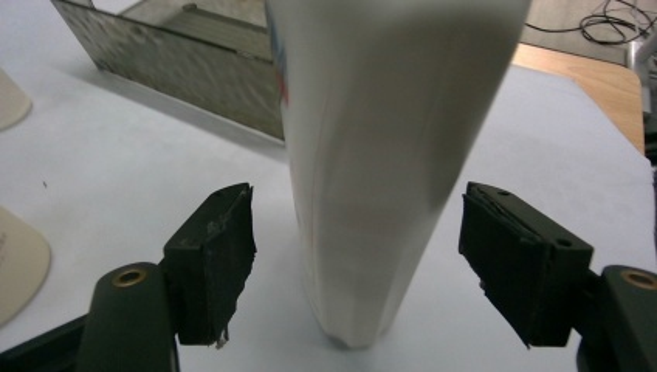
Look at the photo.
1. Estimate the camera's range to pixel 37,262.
Around 21.4cm.
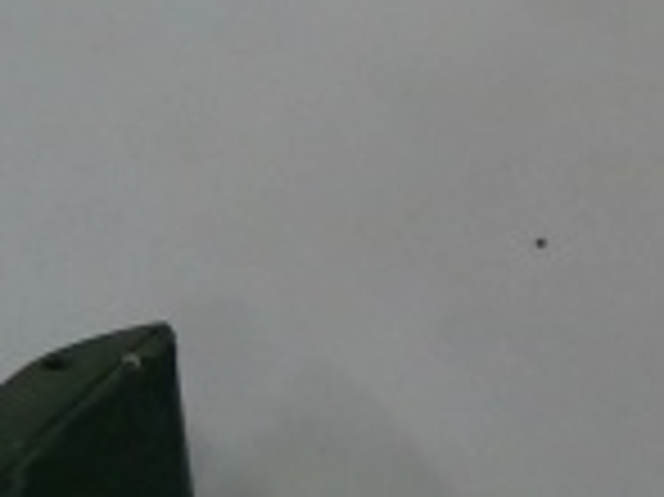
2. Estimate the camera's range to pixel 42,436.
Around 7.2cm.
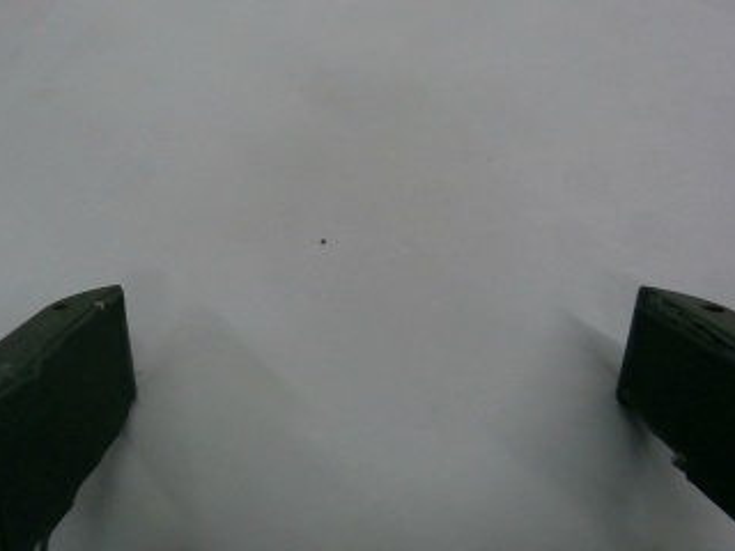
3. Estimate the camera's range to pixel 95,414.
Around 7.1cm.
